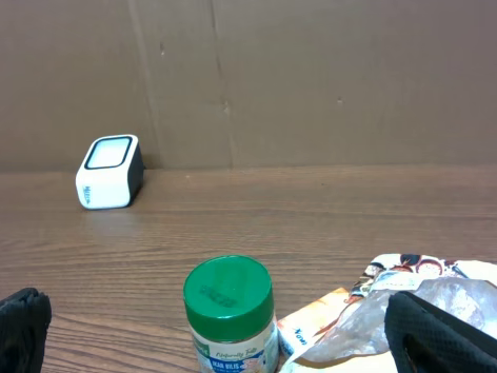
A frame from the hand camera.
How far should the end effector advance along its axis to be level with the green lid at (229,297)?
113 mm in the pointing direction.

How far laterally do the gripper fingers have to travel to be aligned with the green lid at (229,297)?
That's 3 mm right.

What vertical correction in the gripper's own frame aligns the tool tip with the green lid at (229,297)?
Shift 103 mm down.

